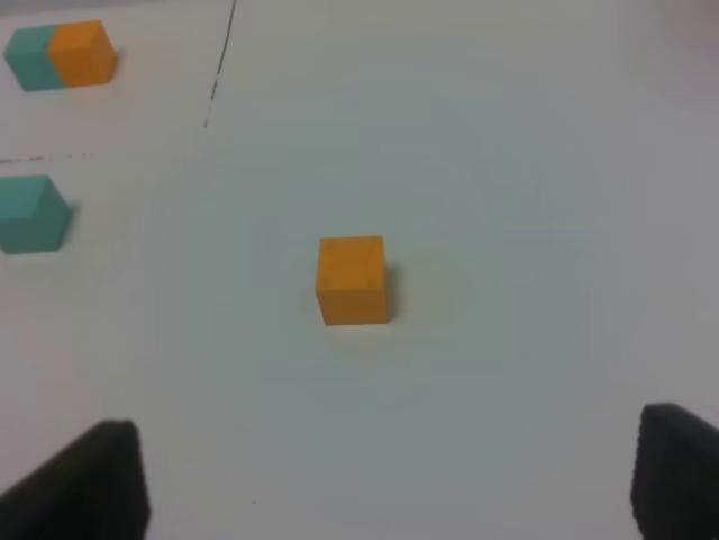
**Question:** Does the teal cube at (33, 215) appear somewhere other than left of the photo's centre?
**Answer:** no

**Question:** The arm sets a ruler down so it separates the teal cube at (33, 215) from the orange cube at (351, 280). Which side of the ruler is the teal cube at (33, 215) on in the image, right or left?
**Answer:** left

